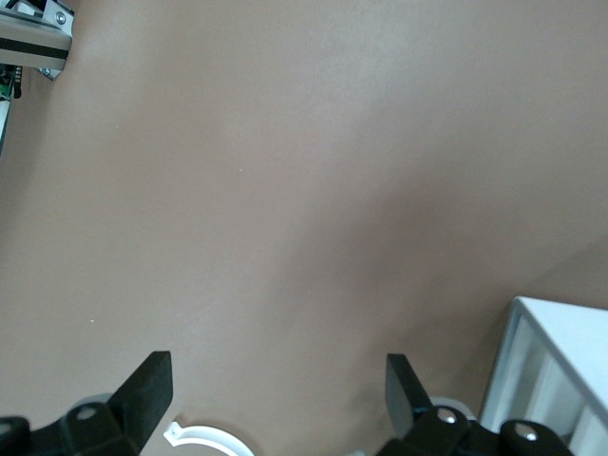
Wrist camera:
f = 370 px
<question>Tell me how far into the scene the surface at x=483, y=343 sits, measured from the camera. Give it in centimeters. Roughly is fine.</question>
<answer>43 centimeters.</answer>
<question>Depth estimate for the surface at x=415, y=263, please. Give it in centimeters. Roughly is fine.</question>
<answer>41 centimeters.</answer>
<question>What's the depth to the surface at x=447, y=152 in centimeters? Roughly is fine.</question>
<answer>37 centimeters.</answer>
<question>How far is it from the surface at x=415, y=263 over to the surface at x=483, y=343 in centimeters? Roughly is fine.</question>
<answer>13 centimeters.</answer>
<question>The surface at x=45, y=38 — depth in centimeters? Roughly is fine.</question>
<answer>38 centimeters.</answer>
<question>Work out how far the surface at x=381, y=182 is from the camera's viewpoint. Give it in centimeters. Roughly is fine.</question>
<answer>39 centimeters.</answer>
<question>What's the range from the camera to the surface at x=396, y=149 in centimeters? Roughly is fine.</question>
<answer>38 centimeters.</answer>
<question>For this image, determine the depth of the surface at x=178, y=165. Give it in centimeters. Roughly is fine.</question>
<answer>43 centimeters.</answer>
